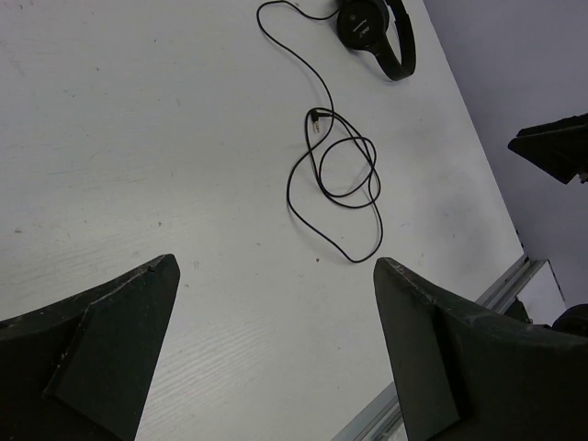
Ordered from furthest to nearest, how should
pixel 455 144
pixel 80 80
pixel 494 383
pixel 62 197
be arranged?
pixel 455 144
pixel 80 80
pixel 62 197
pixel 494 383

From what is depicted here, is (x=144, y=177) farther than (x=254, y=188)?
No

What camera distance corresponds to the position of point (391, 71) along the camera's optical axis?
20.90 inches

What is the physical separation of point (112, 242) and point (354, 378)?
0.897ft

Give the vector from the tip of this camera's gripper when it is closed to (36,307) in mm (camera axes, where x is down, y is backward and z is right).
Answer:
(38, -85, -160)

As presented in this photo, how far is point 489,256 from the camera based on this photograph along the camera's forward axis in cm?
61.9

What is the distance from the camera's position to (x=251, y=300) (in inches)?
12.97

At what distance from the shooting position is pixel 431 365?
0.298 feet

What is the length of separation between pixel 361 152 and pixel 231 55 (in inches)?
8.00

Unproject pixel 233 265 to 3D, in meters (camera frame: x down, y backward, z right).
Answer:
(0.037, -0.328, -0.048)

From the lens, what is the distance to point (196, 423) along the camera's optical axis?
0.904 feet

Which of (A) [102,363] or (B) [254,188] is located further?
(B) [254,188]

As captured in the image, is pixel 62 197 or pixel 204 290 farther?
pixel 204 290

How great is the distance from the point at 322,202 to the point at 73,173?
9.76 inches

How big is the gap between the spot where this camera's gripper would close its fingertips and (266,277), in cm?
19.9

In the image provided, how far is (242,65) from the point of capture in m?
0.391

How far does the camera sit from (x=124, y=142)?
295 millimetres

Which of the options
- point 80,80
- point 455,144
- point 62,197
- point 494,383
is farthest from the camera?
point 455,144

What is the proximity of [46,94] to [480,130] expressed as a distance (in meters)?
0.787

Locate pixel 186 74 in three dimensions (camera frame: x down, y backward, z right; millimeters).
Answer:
(-144, -346, -97)

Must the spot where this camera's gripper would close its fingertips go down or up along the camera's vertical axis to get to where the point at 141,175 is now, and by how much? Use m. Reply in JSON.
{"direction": "up", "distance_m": 0.057}

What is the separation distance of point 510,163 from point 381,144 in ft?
1.354

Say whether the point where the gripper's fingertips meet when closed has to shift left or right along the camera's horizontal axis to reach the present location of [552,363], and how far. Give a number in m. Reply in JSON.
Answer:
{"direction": "right", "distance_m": 0.042}

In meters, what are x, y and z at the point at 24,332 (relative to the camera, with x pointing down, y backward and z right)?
(0.022, -0.072, -0.053)

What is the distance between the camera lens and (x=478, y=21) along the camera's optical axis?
0.718 meters

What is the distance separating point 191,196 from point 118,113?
9.0 cm

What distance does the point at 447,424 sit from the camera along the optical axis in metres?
0.082
